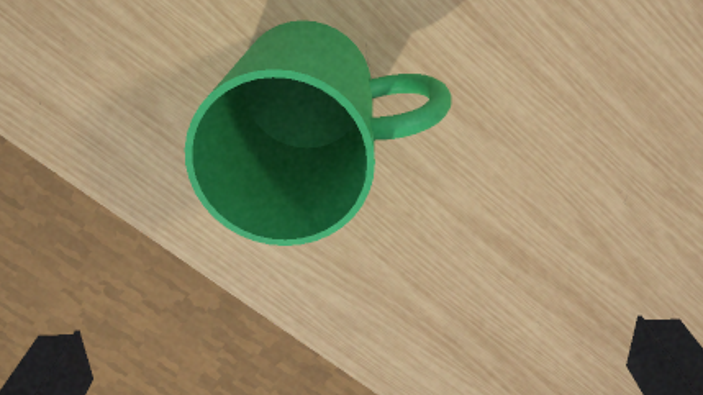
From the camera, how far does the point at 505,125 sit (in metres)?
0.338

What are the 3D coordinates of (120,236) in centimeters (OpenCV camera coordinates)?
(-49.8, 8.4, 126.3)

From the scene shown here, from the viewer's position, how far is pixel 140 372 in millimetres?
1429

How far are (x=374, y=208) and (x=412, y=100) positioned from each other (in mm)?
72

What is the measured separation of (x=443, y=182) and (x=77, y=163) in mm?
221

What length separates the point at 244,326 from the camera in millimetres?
1362

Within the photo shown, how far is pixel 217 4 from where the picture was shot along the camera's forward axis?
0.311 m

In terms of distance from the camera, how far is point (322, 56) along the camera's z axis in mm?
249

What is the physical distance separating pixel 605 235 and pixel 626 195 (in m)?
0.028

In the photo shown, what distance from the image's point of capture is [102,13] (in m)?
0.315

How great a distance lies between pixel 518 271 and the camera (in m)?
0.381

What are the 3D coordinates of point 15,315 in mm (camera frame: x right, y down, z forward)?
(-778, 273, 1361)

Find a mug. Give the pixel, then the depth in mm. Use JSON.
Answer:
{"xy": [297, 135], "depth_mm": 339}

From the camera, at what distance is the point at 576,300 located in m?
0.390

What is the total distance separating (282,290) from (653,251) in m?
0.238
